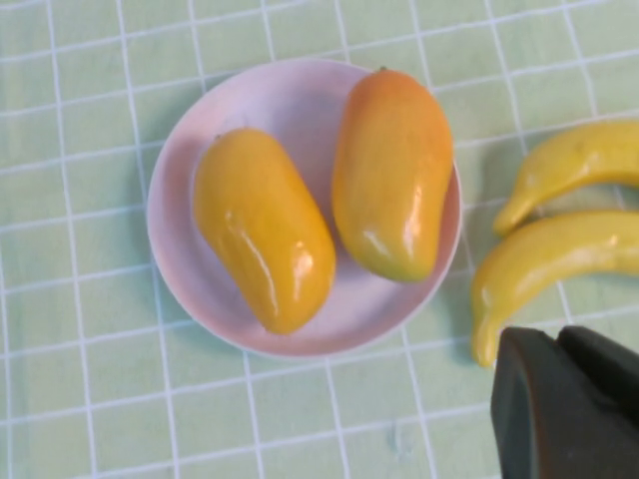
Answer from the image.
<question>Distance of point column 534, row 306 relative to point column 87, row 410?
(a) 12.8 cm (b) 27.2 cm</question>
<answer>b</answer>
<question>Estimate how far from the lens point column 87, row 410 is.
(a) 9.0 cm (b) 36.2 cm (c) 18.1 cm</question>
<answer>b</answer>
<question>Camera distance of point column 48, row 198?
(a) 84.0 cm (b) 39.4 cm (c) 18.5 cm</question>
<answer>b</answer>
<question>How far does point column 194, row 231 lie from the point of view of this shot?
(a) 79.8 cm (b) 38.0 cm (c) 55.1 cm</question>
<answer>b</answer>
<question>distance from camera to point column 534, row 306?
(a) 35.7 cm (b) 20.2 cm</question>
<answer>a</answer>
